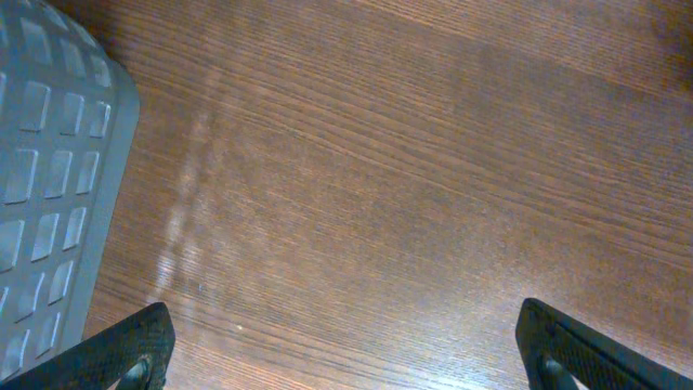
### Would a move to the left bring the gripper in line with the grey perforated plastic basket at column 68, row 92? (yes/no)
Yes.

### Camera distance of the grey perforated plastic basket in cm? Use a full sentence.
The z-distance from the camera to the grey perforated plastic basket is 18.2 cm.

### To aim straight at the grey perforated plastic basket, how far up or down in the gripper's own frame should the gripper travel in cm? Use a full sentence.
Relative to where the jaws point in the wrist view, the grey perforated plastic basket is 4.0 cm up.

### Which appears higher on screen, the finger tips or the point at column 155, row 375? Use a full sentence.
In the picture, the finger tips appear higher than the point at column 155, row 375.

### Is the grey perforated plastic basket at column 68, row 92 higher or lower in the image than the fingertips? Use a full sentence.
The grey perforated plastic basket at column 68, row 92 is higher in the image.

